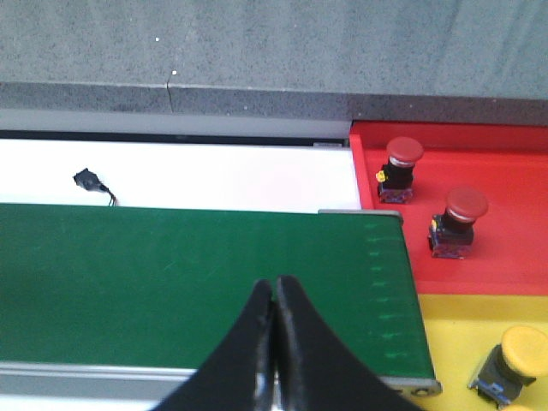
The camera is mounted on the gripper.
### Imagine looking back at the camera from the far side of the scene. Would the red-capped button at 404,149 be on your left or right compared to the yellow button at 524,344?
right

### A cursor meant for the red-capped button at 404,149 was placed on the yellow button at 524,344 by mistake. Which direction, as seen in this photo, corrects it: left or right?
left

